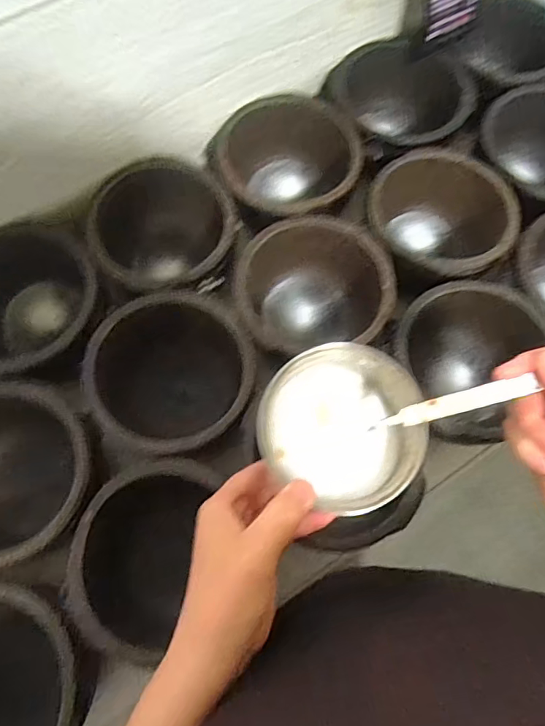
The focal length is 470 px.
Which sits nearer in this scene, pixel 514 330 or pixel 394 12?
pixel 514 330

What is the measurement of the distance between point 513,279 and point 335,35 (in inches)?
12.12

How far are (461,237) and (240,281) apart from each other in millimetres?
280

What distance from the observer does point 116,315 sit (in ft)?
1.382

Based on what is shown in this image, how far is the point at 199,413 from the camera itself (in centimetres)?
47.7

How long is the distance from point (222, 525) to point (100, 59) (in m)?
0.368

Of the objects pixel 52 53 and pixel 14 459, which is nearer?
pixel 52 53

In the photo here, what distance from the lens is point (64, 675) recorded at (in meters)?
0.330

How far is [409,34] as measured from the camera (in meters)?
0.520

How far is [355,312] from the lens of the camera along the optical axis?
50.4 cm

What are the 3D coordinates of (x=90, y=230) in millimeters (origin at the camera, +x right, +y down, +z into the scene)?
(-172, -126, 445)

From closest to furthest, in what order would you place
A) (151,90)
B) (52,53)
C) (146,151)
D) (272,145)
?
1. (52,53)
2. (151,90)
3. (146,151)
4. (272,145)

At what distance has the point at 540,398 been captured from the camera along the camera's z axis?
0.920 feet

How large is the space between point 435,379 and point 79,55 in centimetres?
42.4

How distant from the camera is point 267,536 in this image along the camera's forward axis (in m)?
0.264

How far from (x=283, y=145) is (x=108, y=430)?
1.218 ft

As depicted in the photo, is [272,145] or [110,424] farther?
[272,145]

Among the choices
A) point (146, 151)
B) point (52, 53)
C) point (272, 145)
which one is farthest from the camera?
point (272, 145)

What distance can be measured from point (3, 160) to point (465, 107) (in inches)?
18.12

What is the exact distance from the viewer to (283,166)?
0.545 metres

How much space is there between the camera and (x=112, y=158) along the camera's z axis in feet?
1.530

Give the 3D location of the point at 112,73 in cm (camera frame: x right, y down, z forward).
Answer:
(-13.3, -24.1, 39.0)

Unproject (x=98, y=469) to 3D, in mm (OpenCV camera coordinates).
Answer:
(-143, 87, 386)
